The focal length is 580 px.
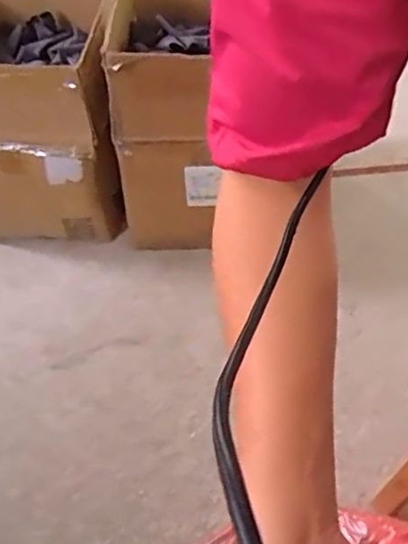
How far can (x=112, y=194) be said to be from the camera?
1.292m

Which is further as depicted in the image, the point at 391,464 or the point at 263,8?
the point at 391,464

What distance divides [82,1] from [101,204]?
20.61 inches

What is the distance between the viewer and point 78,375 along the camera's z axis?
3.674 feet

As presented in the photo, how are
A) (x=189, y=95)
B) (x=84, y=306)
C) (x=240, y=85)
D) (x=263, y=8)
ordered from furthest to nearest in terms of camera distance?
(x=84, y=306) → (x=189, y=95) → (x=240, y=85) → (x=263, y=8)

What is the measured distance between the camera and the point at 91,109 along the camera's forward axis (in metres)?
1.122

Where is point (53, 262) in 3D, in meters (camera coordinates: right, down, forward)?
(-0.345, -0.024, 1.339)

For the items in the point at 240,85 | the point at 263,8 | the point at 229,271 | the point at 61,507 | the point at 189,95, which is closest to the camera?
the point at 263,8

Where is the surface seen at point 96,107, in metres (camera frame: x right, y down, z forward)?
(-0.210, -0.324, 1.133)

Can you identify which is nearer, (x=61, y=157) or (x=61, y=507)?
(x=61, y=507)

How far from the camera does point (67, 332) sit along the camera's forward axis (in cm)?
119.5

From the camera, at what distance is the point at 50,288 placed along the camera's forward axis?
1282 millimetres

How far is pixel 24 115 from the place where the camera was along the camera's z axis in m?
1.126

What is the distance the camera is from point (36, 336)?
1.192 metres

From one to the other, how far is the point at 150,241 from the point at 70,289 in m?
0.206

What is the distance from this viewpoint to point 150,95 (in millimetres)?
1062

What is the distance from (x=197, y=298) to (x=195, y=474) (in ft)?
1.209

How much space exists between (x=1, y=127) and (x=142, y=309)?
0.457 metres

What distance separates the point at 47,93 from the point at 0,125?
5.05 inches

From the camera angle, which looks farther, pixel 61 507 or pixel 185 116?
pixel 185 116

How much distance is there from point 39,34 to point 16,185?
36.5 cm

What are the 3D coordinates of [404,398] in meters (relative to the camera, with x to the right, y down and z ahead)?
(0.380, 0.238, 1.082)

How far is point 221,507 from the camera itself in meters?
0.938
